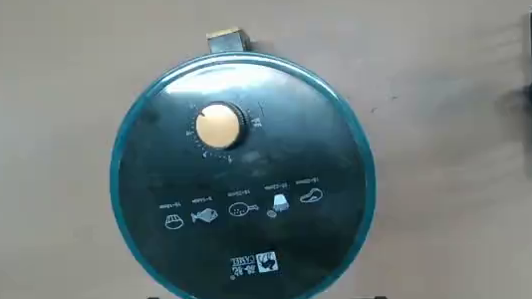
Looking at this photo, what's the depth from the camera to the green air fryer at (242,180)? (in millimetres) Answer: About 297 millimetres from the camera.
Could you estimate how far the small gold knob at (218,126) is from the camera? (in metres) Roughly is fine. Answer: Roughly 0.27 metres.
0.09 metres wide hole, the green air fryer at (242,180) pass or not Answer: No
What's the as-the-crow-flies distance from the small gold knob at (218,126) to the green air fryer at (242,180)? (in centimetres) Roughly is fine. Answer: It comes to 5 centimetres.
